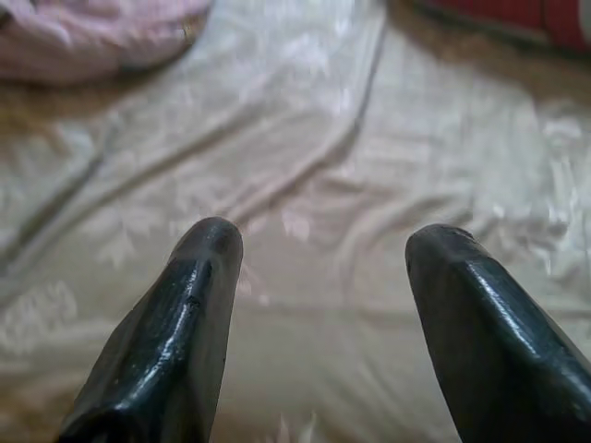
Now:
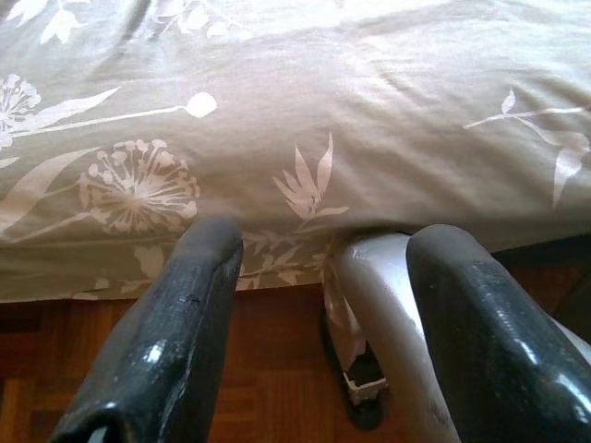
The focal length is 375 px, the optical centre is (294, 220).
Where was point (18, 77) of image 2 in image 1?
[64, 286]
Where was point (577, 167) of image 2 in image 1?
out of view
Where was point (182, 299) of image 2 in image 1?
on the gripper
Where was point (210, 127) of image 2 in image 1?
hidden
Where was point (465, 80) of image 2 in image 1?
[431, 388]
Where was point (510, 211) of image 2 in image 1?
out of view
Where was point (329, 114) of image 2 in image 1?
[315, 392]
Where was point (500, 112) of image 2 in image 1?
hidden
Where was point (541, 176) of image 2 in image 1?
out of view
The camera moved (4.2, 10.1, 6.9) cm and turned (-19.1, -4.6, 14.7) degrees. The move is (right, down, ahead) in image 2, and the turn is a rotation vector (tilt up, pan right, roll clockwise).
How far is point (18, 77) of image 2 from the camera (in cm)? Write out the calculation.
Match in image 1: (64, 286)
Lens distortion: small
Without the rotation = (64, 286) rotated by (19.1, 4.6, -14.7) degrees = (116, 210)
Parallax in y = 210 - 77 = 133 px
Pixels from centre = 210 - 220 = -10 px
Depth = (focal length * move down - pixels from centre * move ahead) / parallax = (375 * 10.1 - (-10) * 6.9) / 133 = (3787.5 - (-69)) / 133 = 3856.5 / 133 = 29.0 cm
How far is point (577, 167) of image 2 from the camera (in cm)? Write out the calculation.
Match in image 1: out of view, so can't triangulate
Depth: about 27.2 cm
